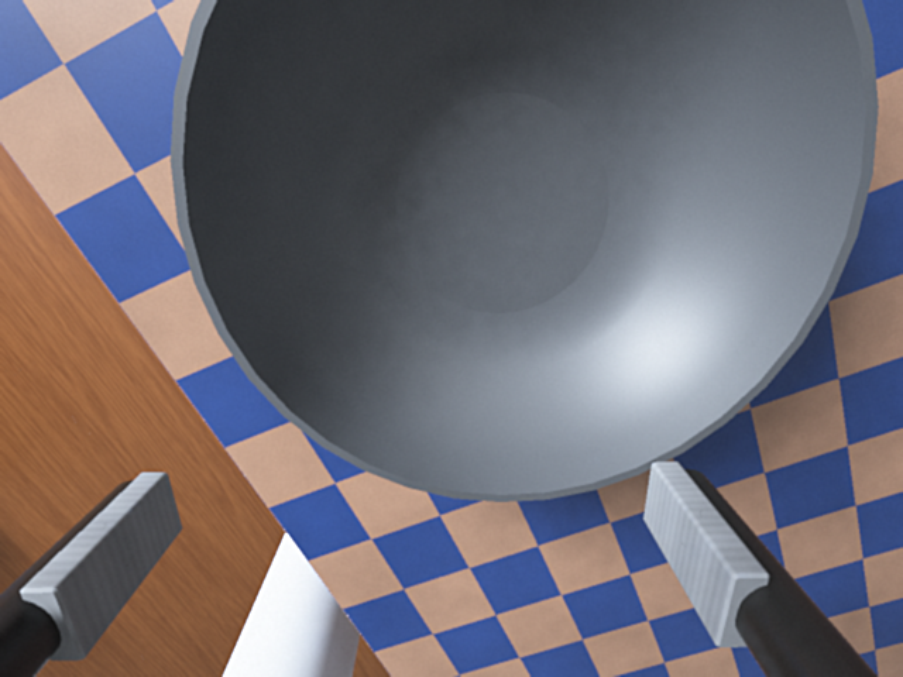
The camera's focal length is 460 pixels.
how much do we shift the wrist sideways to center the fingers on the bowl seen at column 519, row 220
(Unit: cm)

3.4 right

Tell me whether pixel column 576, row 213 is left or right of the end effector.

right

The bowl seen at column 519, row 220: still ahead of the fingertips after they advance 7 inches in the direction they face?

no

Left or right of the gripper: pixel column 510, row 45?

right

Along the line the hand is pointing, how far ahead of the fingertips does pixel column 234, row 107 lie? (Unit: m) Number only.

0.047

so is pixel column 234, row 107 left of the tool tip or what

yes

